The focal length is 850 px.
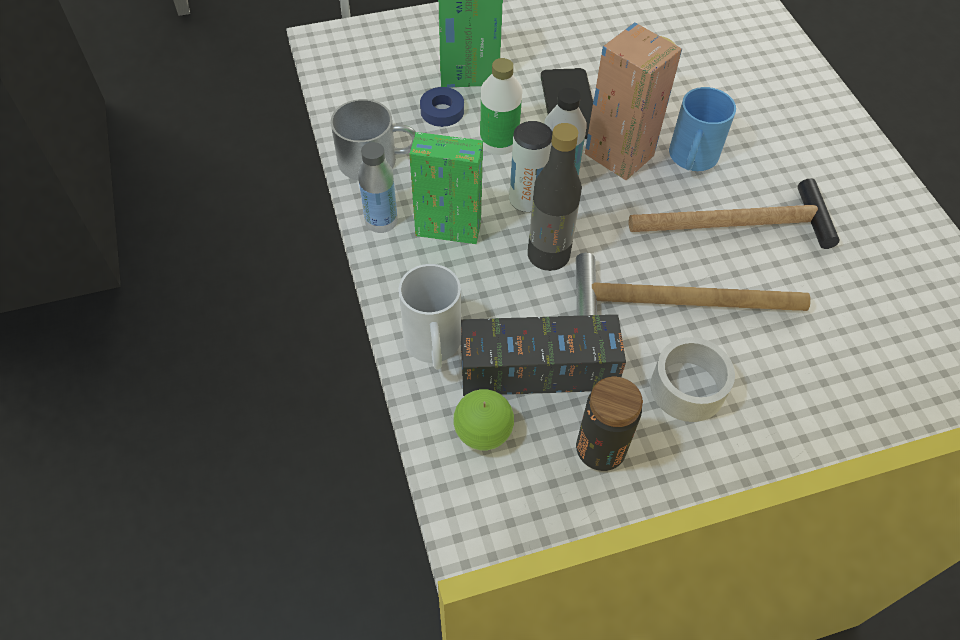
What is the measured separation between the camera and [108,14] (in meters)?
2.814

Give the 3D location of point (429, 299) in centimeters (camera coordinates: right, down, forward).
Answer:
(-6.5, -2.6, 108.9)

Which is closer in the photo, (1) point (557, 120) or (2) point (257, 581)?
(1) point (557, 120)

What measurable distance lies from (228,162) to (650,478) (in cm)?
184.3

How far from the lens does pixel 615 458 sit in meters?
0.973

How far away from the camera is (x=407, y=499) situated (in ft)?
6.241

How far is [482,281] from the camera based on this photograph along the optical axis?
1.155 meters

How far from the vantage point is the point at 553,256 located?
3.742 feet

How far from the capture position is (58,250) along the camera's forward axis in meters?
2.037

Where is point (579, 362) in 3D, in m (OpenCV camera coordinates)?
(0.118, 0.050, 1.004)

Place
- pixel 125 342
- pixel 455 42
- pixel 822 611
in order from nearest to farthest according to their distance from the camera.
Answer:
pixel 455 42, pixel 822 611, pixel 125 342

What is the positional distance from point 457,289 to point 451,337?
0.211 ft

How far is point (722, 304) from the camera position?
1.123m

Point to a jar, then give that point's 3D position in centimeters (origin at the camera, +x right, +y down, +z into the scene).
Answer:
[609,423], at (13.8, 11.0, 90.4)

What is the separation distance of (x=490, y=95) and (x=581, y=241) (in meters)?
0.244

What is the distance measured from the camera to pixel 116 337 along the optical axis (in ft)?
6.968

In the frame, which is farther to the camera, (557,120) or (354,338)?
(354,338)

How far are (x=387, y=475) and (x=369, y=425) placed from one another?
135mm
